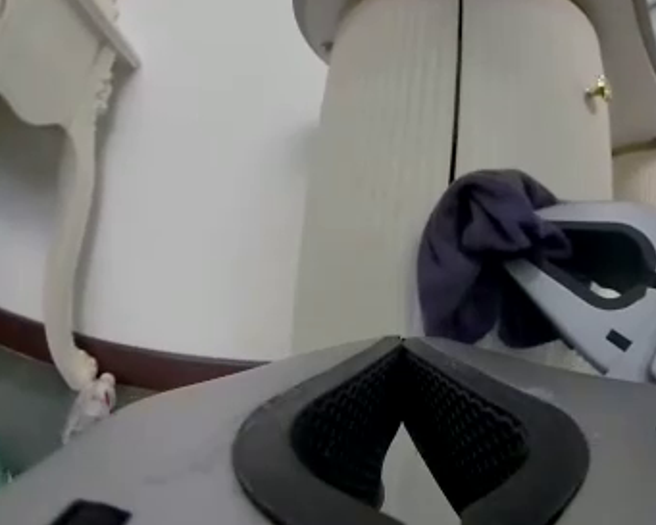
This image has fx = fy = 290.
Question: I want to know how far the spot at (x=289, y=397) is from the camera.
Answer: About 80 mm

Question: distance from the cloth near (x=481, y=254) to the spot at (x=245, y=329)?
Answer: About 647 mm

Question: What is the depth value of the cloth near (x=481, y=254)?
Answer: About 154 mm

